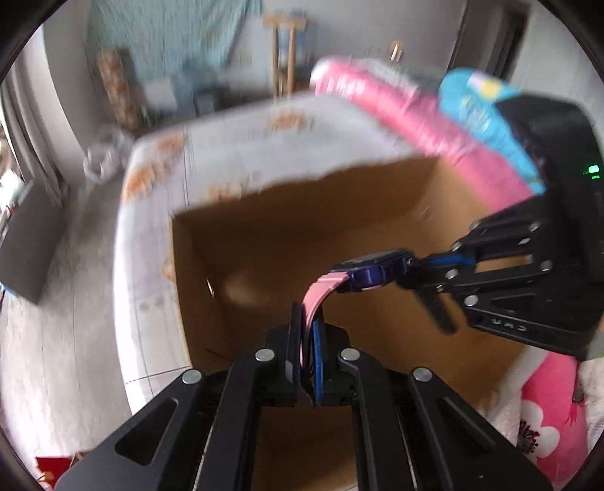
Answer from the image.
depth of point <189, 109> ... 1330 mm
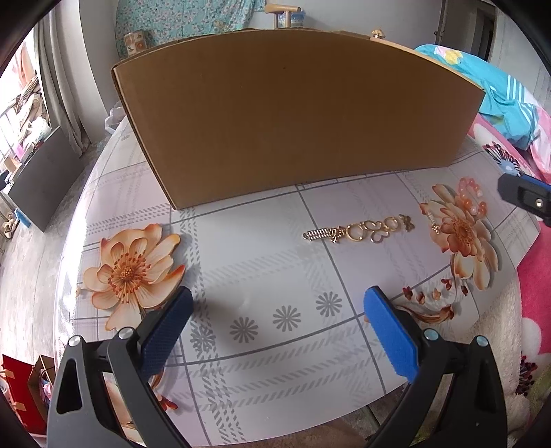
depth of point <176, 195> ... 137 mm
